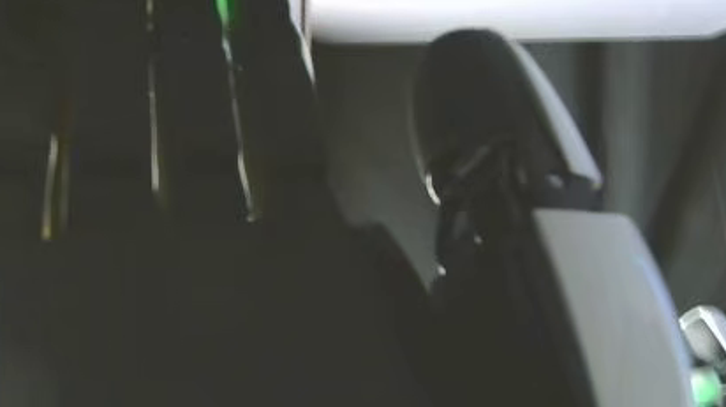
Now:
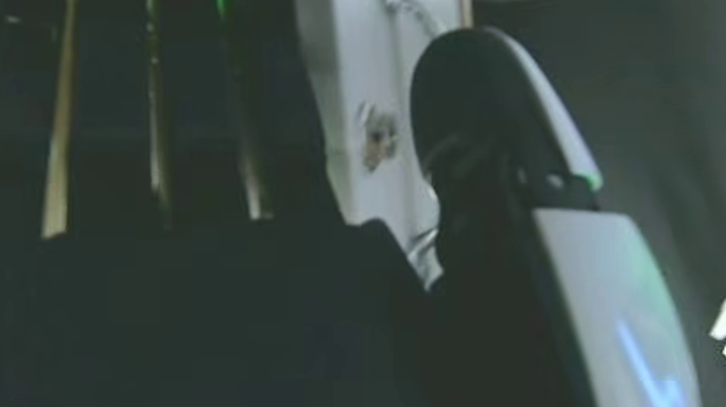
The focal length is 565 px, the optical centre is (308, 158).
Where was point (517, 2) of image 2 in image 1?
[339, 48]
